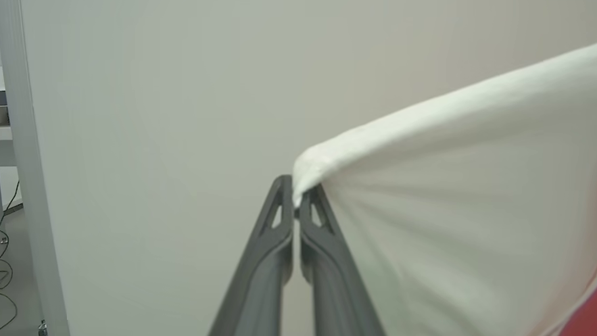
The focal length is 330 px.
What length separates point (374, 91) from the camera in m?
0.281

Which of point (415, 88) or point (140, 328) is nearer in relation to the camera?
point (415, 88)

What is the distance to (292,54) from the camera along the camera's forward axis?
0.889 ft

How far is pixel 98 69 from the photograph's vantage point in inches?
10.49

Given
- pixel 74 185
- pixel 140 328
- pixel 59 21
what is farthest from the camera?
pixel 140 328

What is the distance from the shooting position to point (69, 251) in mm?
300

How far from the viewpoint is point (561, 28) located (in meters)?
0.277

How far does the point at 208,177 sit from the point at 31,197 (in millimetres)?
169

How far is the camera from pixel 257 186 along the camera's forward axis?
0.294 m

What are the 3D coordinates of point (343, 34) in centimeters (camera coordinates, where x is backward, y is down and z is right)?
(-27.0, -10.9, 3.6)

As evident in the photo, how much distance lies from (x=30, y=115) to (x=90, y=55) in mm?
80

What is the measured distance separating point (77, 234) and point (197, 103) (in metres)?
0.170

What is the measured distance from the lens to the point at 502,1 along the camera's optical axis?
0.270m

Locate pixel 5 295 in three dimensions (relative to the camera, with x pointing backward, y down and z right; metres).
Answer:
(-1.151, 0.480, -1.102)

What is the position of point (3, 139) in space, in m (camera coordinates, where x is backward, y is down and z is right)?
(-0.371, -0.034, -0.357)

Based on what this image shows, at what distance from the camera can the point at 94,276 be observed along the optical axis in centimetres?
30.6

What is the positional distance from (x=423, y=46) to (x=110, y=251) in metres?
0.334

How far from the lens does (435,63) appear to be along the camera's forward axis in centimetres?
27.8

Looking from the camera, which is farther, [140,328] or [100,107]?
[140,328]

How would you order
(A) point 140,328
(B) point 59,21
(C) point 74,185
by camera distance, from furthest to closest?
(A) point 140,328, (C) point 74,185, (B) point 59,21

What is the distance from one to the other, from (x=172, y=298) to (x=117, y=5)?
0.266 meters

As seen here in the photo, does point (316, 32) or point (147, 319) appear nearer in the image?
point (316, 32)

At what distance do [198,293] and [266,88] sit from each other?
8.01 inches
